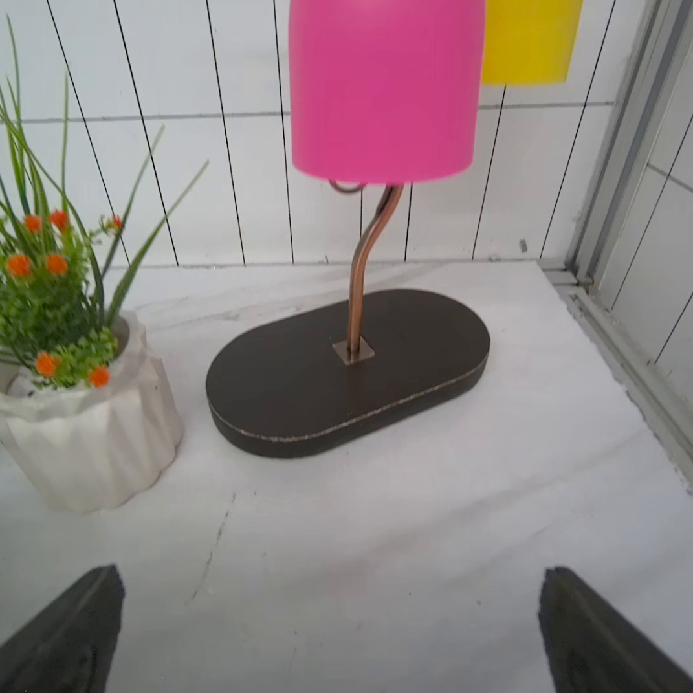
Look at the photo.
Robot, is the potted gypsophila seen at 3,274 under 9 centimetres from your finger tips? No.
